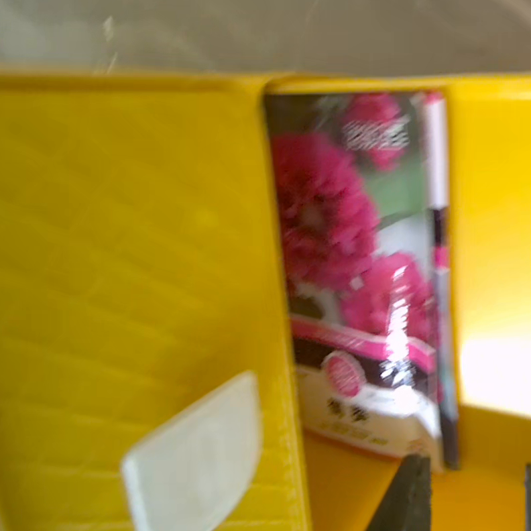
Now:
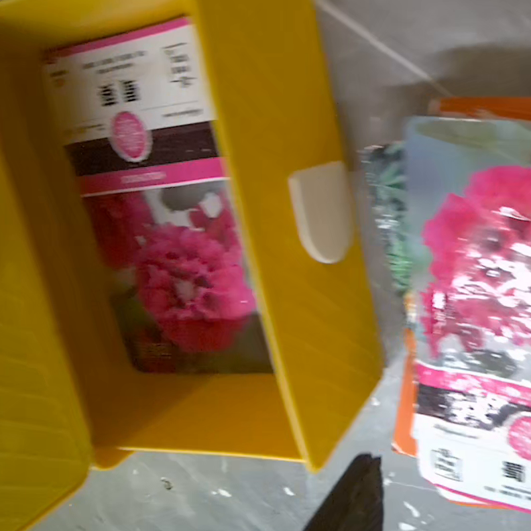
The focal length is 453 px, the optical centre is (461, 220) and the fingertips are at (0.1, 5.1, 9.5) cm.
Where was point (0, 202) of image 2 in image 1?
[278, 309]
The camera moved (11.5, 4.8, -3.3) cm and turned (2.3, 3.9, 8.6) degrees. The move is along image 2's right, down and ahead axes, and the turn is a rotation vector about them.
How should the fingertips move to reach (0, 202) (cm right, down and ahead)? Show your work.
In image 1: (278, 309)
Lens distortion: small
With the camera's turn undone = (278, 309) rotated by (-2.3, -3.9, -8.6) degrees = (257, 361)
Disparity in x = 257 - 0 = 257 px
Pixels from centre = 257 - 461 = -204 px
Depth = (focal length · move right - pixels from centre · move ahead) / disparity = (453 · 11.5 - (-204) · (-3.3)) / 257 = (5209.5 - 673.2) / 257 = 4536.3 / 257 = 17.7 cm
Right of the camera = (x - centre x) · depth / focal length = (0 - 461) · 17.7 / 453 = -18.0 cm
Down from the camera = (y - centre y) · depth / focal length = (202 - 220) · 17.7 / 453 = -0.7 cm
From the fingertips = (right, down, depth) - fingertips = (-18.0, -0.7, 17.7) - (0.1, 5.1, 9.5) = (-18.1, -5.8, 8.2) cm
If I closed now, would that point be between the fingertips? no
